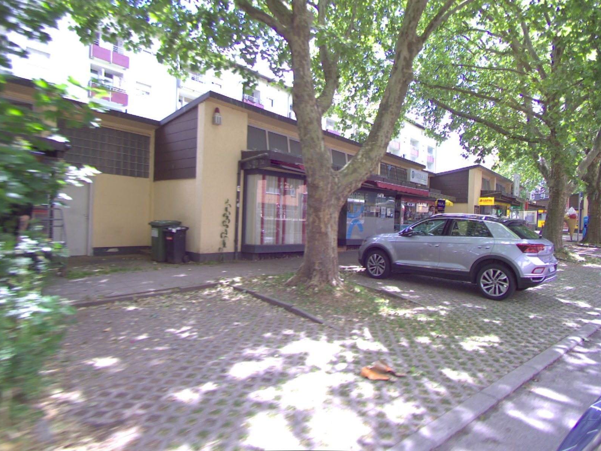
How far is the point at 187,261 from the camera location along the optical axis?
9.68 metres

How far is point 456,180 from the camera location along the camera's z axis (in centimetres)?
2143

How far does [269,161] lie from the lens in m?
9.86

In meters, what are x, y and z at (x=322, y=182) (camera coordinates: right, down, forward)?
(0.36, -0.70, 6.27)

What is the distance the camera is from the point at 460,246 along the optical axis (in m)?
7.45

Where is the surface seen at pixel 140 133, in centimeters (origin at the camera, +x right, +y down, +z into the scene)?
(-479, -264, 1115)

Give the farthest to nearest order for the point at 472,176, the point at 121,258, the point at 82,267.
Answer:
the point at 472,176, the point at 121,258, the point at 82,267

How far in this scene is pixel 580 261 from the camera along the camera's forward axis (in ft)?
43.6

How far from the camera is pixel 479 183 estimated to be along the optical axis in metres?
21.2

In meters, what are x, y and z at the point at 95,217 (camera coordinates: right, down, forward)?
(-5.65, -0.21, 10.31)

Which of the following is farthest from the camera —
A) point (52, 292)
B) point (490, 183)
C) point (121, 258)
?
point (490, 183)

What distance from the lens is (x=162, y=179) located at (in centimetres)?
1096

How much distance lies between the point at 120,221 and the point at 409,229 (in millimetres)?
8041

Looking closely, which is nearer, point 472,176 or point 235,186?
point 235,186

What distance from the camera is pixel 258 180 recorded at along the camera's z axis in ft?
34.2

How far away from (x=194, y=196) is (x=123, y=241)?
2.79m

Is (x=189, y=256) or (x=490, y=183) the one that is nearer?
(x=189, y=256)

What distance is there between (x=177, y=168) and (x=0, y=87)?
688 cm

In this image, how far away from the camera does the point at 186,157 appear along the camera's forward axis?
1010cm

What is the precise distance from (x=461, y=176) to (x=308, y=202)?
17.4 m

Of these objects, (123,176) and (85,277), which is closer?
(85,277)

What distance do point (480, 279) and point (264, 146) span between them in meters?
7.08

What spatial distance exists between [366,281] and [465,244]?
2.14 metres
